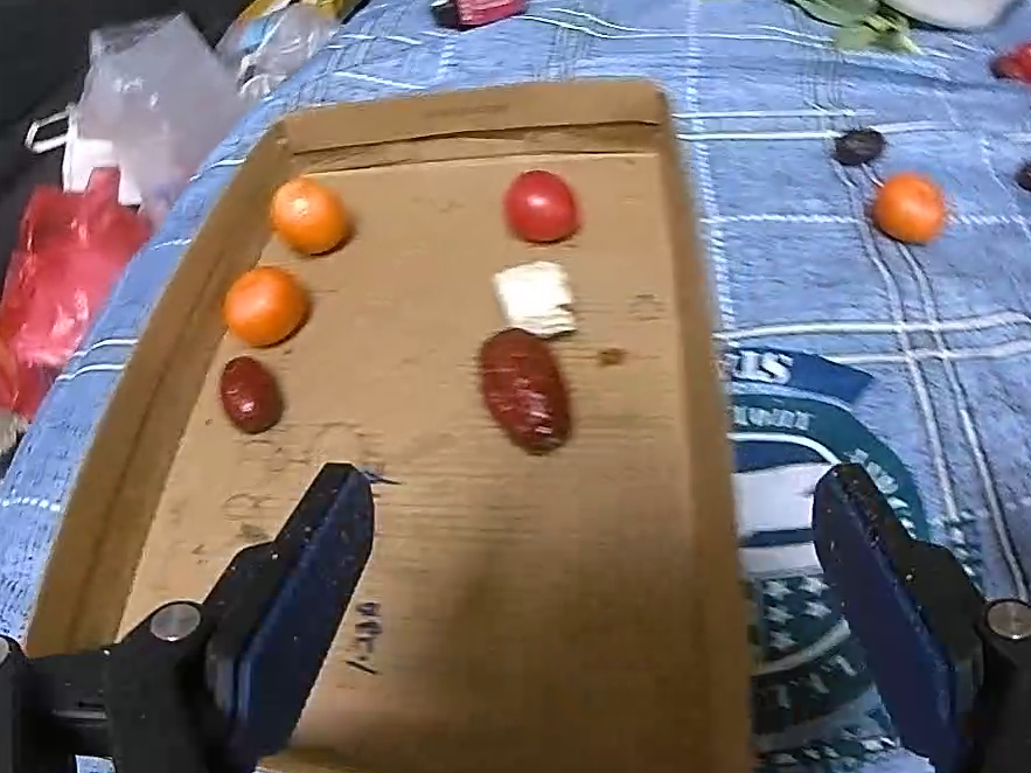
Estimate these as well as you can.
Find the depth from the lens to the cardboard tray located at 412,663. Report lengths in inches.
7.1 inches
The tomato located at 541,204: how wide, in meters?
0.032 meters
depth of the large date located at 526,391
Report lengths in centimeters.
22.5 centimeters
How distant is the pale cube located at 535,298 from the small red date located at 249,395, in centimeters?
11.1 centimeters
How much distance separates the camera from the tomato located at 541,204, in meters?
0.296 meters
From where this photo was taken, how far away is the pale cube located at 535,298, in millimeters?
252 millimeters
